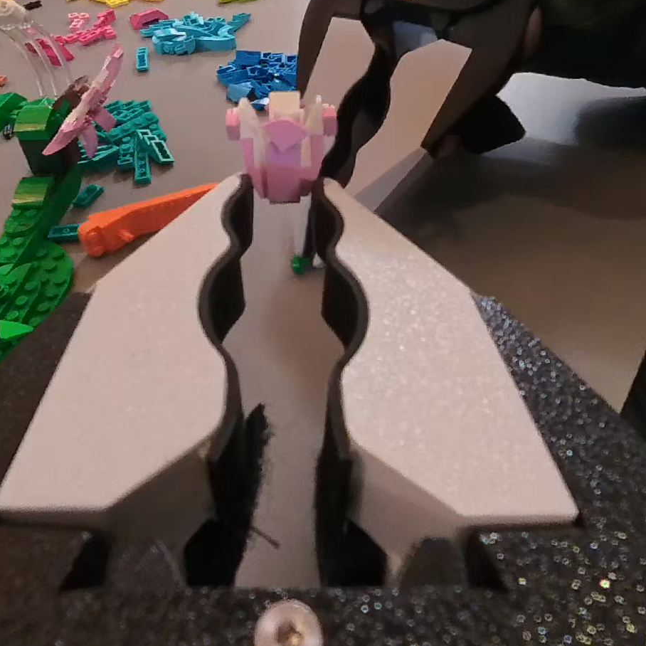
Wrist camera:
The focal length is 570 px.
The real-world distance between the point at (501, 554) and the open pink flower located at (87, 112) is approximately 24.8 centimetres.
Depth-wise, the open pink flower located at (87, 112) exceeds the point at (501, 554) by 17.7 centimetres.
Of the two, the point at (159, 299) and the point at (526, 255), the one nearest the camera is the point at (159, 299).
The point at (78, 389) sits 7.8 centimetres from the camera.
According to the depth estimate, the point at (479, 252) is 24.5 centimetres from the camera.
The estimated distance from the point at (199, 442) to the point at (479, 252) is 19.6 centimetres.
